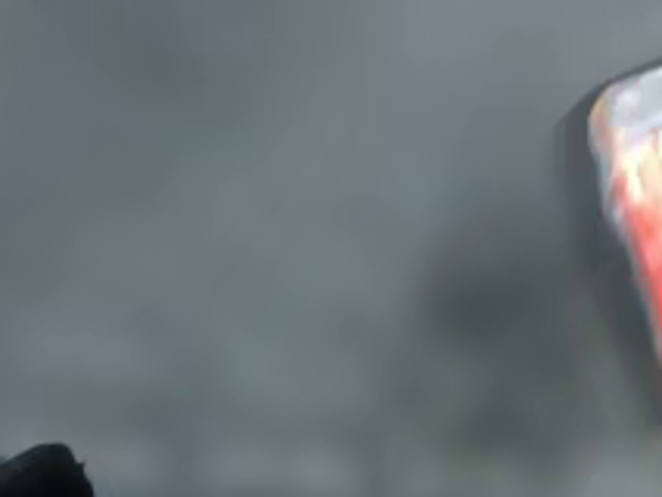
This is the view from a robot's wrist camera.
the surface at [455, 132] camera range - 16.4 centimetres.
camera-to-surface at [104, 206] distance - 17.0 centimetres.
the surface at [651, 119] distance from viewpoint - 15.1 centimetres.
